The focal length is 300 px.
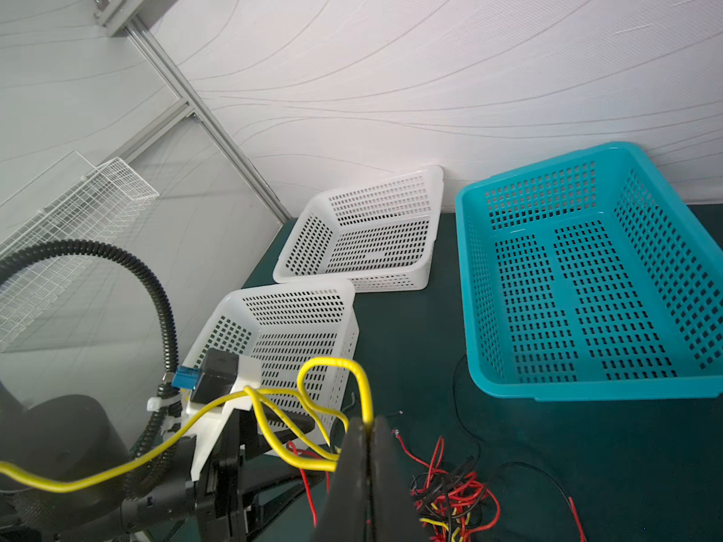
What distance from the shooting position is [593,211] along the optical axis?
50.2 cm

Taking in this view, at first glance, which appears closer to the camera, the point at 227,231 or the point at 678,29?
the point at 678,29

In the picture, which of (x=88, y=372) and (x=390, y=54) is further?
(x=88, y=372)

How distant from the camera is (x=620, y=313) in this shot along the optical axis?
40.3 cm

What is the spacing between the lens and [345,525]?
0.061 meters

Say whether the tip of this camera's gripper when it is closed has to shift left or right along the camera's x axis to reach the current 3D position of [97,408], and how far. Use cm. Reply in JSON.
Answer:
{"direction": "left", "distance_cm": 19.8}

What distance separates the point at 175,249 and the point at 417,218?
1.973 feet

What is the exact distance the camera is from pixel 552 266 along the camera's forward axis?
1.599ft

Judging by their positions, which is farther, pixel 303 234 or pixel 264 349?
pixel 303 234

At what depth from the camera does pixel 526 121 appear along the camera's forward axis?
1.567 ft

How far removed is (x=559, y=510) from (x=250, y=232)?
2.912ft

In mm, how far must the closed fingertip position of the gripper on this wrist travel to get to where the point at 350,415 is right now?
437

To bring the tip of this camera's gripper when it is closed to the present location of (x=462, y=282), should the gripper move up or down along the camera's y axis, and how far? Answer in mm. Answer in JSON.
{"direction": "up", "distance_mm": 34}

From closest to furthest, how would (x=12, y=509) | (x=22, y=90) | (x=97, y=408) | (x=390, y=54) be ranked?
(x=12, y=509), (x=97, y=408), (x=390, y=54), (x=22, y=90)

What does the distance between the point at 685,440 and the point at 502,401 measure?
17.6 centimetres

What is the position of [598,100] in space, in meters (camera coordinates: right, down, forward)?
(0.334, -0.225, 0.416)

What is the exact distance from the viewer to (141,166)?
69.6 cm

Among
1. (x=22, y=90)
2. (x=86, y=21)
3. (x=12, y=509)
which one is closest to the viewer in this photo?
(x=12, y=509)

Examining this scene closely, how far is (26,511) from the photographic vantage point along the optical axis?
0.189 meters

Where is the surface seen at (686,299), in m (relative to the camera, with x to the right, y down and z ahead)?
(0.375, 0.031, 0.344)

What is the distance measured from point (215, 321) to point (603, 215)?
0.748 metres

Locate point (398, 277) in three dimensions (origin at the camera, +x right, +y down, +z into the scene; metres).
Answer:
(0.066, 0.009, 0.531)

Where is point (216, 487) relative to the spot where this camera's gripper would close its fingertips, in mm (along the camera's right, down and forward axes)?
(-115, 111, 150)

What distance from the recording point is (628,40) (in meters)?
0.355

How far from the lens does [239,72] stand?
25.26 inches

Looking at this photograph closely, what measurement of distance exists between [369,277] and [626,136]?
0.433 metres

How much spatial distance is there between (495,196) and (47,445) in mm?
597
